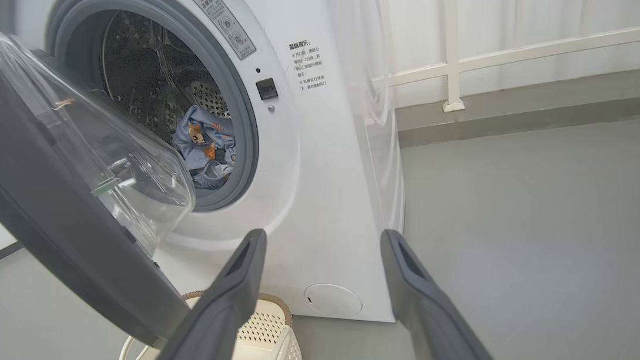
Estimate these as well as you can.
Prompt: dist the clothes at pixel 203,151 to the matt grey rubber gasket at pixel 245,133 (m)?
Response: 0.166

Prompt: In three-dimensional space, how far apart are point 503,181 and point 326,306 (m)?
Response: 0.558

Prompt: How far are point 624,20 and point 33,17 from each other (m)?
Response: 1.330

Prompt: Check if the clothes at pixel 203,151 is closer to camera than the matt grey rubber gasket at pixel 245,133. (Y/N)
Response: N

